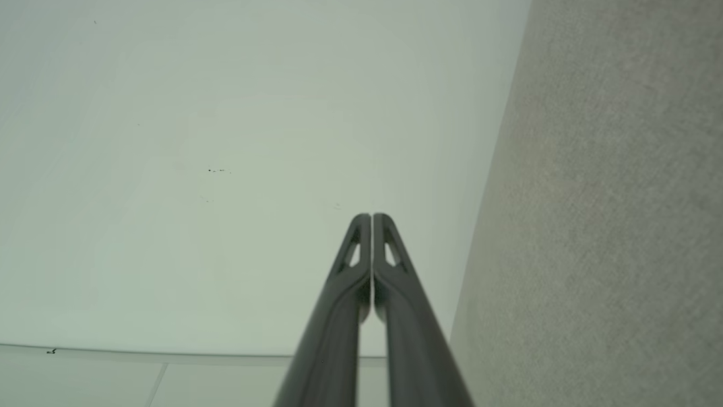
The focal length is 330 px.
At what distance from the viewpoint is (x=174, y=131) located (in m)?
0.65

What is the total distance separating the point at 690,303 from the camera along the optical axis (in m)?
0.14

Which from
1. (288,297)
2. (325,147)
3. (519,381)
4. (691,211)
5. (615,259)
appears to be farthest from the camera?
(288,297)

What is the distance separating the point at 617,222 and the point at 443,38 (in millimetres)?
440

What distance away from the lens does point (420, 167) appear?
661 millimetres

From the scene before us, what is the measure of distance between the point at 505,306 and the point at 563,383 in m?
0.12

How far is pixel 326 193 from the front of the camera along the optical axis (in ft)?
2.34

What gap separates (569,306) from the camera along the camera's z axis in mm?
228

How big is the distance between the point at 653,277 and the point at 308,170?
595 mm

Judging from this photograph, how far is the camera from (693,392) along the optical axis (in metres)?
0.14

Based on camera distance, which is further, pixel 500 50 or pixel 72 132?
pixel 72 132

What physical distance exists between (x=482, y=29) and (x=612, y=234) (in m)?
0.44

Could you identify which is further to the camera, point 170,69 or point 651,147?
point 170,69

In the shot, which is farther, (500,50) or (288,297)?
(288,297)

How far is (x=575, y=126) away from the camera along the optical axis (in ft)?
0.73

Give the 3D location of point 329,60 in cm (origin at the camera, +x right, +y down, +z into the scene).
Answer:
(-5.4, -24.4, 55.9)

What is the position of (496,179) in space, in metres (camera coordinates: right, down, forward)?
(0.159, -0.029, 0.383)

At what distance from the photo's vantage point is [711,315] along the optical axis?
12.9cm

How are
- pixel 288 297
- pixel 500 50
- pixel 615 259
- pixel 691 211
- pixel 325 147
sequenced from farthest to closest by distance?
1. pixel 288 297
2. pixel 325 147
3. pixel 500 50
4. pixel 615 259
5. pixel 691 211

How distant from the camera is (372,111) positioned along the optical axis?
60.3 centimetres

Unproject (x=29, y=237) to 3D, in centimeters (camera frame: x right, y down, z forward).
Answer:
(-86.5, 8.9, 83.6)

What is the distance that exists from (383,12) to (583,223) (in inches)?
17.55

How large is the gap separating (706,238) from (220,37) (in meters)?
0.64
